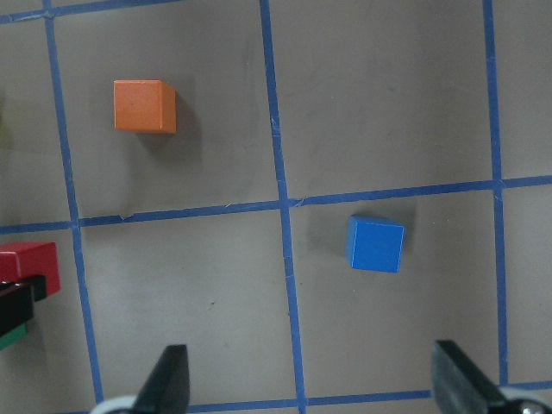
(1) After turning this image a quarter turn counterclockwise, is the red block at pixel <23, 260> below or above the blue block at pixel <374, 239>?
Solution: Below
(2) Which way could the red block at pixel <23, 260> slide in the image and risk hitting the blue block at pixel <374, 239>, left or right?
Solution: Right
